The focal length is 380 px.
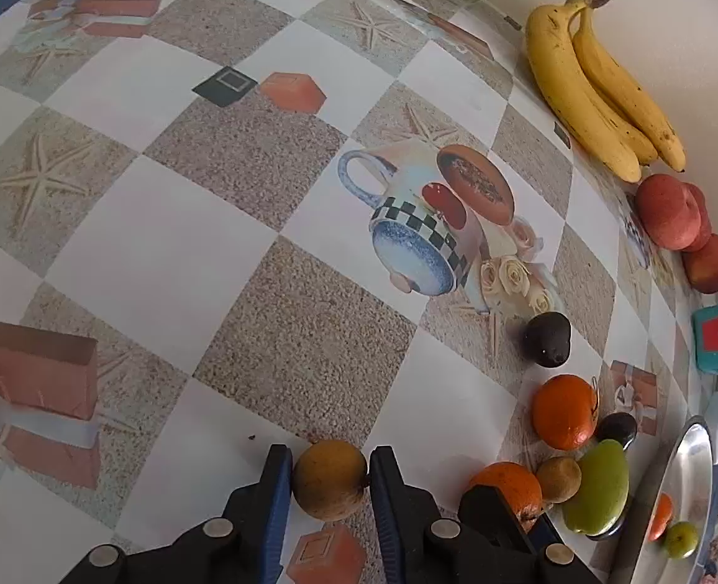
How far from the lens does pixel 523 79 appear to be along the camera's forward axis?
261 millimetres

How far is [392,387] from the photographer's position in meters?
0.14

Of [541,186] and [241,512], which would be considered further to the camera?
[541,186]

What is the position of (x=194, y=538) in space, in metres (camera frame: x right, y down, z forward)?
(-0.034, 0.051, 0.062)

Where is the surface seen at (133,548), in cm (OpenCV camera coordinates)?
(-7.5, 8.3, 8.9)

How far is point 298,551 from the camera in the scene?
111 mm

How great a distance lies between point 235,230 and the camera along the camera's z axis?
135 millimetres

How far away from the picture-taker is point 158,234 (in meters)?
0.12

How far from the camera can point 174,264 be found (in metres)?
0.12

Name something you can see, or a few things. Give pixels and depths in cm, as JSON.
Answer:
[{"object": "small yellow-brown fruit", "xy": [328, 481], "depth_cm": 10.3}]

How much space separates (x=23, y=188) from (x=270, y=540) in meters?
0.15

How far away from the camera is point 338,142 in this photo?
0.16 meters

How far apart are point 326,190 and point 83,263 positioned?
0.323 ft

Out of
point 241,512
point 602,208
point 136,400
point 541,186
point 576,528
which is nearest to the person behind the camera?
point 241,512

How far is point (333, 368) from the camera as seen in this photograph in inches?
5.36

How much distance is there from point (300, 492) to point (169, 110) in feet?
0.52

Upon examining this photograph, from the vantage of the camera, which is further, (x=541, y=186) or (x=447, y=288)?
(x=541, y=186)

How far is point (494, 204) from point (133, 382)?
0.19 metres
